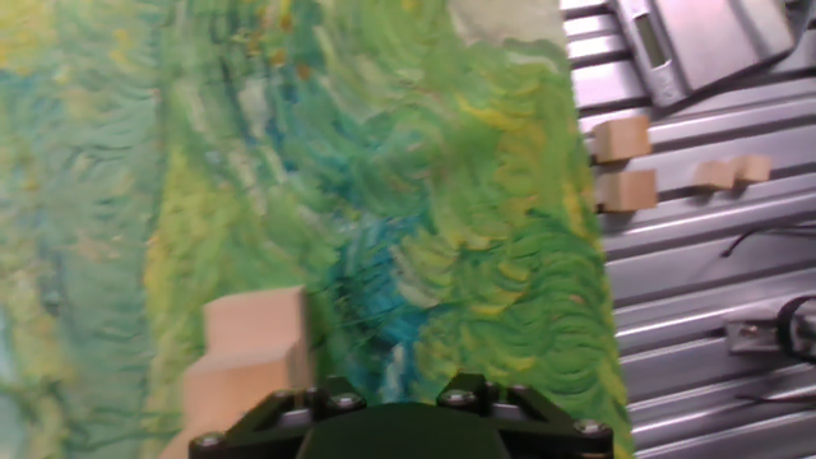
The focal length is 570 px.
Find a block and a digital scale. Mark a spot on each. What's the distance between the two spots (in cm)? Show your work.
Block: at (621, 134), depth ≈ 44.5 cm
Digital scale: at (701, 40), depth ≈ 46.1 cm
Difference in the image plane ≈ 10.4 cm
Depth difference = 46.1 - 44.5 = 1.6 cm
Straight-line distance = √(difference in the image plane² + depth difference²) = √(10.4² + 1.6²) = 10.5 cm
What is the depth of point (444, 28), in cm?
45.9
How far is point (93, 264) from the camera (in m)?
0.431
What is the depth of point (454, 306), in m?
0.458
